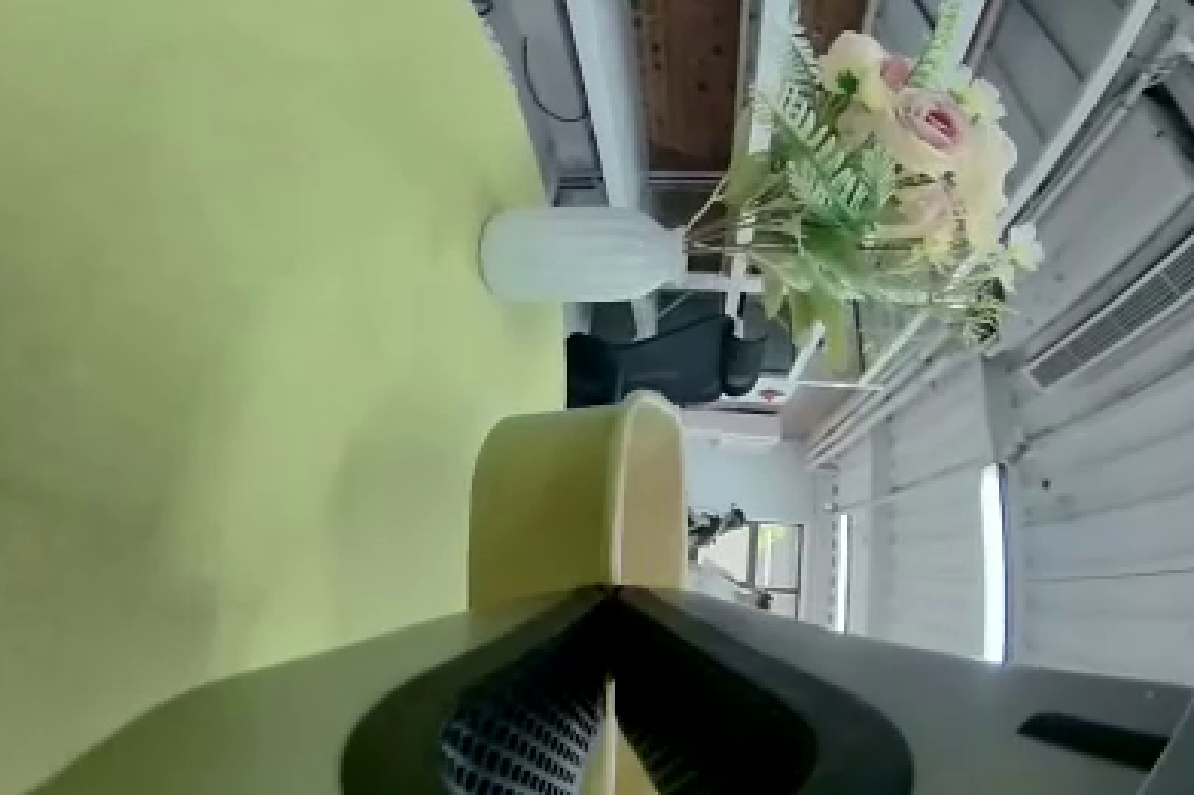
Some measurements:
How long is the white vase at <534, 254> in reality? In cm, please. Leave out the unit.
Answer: 12.7
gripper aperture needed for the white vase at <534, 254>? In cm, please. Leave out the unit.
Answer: 5.7
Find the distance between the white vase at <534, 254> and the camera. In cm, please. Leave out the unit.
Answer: 28.2
